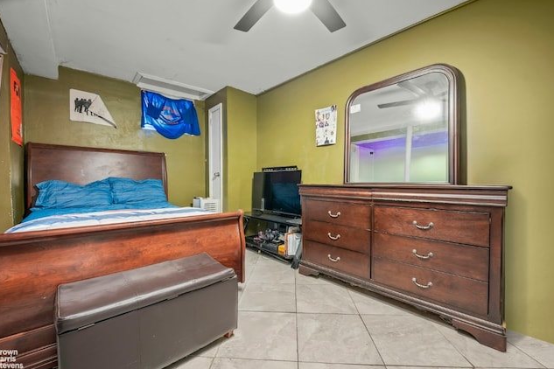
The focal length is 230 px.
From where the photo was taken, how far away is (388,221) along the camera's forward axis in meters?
1.81

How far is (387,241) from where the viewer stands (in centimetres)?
181

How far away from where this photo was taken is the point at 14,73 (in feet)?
7.57

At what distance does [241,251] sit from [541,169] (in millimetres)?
2220

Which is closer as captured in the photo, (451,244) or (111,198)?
(451,244)

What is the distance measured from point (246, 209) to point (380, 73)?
264 centimetres

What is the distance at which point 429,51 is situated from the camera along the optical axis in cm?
201

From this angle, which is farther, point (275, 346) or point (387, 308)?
point (387, 308)

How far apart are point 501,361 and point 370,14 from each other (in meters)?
2.59

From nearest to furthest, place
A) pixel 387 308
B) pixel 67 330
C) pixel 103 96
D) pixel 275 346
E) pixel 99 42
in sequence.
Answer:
pixel 67 330
pixel 275 346
pixel 387 308
pixel 99 42
pixel 103 96

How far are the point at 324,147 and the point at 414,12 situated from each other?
1462 millimetres

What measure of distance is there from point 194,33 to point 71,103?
79.4 inches

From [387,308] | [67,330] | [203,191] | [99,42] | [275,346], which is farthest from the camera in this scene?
[203,191]

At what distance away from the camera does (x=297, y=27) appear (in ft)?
7.00

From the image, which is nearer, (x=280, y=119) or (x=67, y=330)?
(x=67, y=330)

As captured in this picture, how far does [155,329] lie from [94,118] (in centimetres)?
314

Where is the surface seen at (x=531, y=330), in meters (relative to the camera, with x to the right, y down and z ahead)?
(1.70, 0.97, 1.51)

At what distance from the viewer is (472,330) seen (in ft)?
4.73

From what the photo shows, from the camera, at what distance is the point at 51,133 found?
2.81m

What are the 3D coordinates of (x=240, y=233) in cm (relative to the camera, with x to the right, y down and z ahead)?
(-33, 43, 203)

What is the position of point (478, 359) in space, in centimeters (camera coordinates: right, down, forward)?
(115, 100, 130)

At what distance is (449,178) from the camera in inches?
71.8

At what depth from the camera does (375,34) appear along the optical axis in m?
2.21
